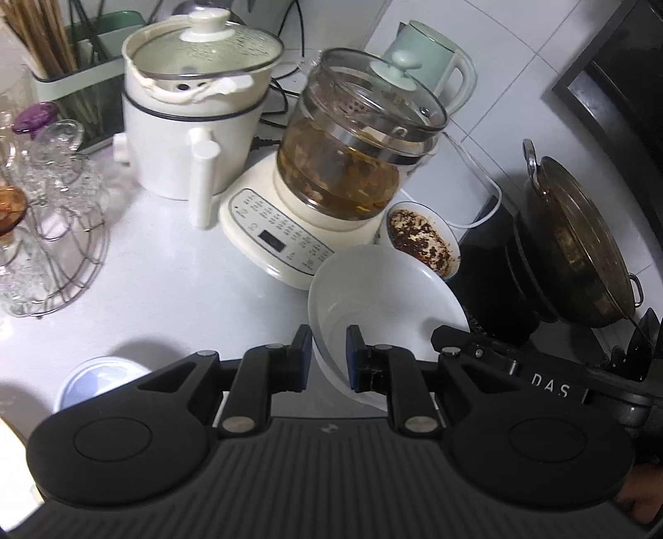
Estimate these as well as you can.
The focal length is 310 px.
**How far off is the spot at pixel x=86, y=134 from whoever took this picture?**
11.6 inches.

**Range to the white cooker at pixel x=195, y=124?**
10.0 inches.

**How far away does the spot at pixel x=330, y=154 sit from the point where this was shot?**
11.3 inches.

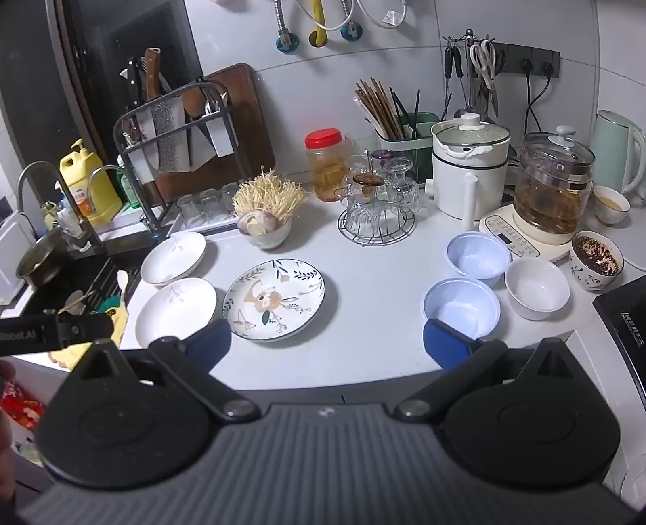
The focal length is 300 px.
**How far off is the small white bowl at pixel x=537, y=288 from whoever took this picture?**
16.6 inches.

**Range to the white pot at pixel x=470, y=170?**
20.5 inches.

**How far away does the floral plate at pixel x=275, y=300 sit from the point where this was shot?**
20.5 inches.

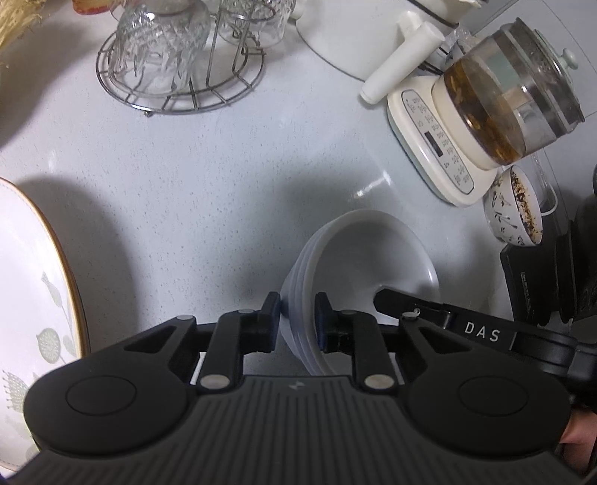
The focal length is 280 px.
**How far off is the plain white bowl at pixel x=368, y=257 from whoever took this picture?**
7.6 inches.

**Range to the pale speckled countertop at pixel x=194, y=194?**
7.6 inches.

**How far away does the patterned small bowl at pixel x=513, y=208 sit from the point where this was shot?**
11.1 inches.

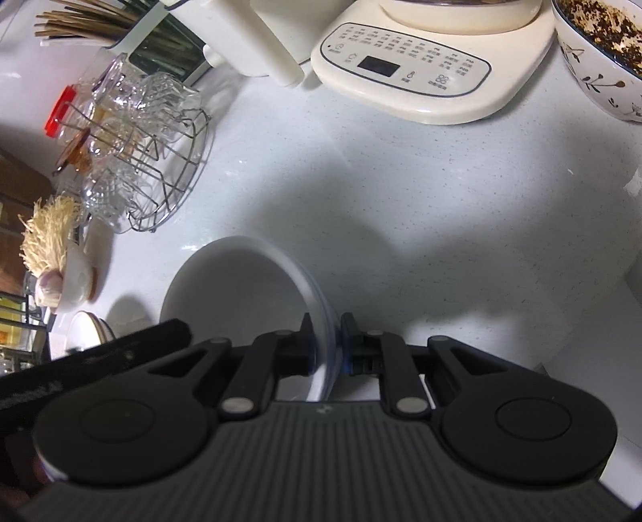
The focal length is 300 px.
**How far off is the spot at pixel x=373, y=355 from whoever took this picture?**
3.6 inches.

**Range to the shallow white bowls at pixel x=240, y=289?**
6.8 inches.

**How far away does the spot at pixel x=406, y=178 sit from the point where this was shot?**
7.3 inches.

